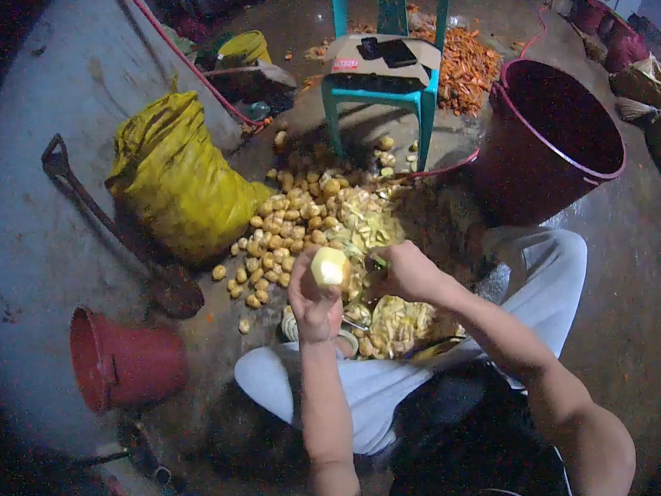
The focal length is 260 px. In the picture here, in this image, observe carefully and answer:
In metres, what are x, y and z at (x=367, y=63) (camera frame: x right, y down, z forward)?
(0.091, -0.546, 0.616)

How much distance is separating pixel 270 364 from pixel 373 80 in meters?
0.77

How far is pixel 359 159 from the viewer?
41.00 inches

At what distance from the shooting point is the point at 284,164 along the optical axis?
3.689 feet

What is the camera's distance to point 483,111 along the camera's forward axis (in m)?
0.98

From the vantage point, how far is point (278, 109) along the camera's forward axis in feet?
3.96

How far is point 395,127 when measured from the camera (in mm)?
1051

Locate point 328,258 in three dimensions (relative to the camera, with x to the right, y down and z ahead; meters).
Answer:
(-0.003, 0.012, 0.316)

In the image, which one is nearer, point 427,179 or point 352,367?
point 352,367

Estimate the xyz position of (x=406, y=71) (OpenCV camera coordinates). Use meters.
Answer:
(0.204, -0.512, 0.591)

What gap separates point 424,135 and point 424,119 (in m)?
0.06

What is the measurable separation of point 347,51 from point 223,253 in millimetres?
898

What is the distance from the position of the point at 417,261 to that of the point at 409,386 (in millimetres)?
249

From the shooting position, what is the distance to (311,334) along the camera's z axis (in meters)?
0.33

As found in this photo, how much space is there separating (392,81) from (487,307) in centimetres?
65.7

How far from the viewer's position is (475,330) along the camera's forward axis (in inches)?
12.53

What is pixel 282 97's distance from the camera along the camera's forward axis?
1.21 meters

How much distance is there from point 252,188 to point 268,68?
778 millimetres

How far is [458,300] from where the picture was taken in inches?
12.67
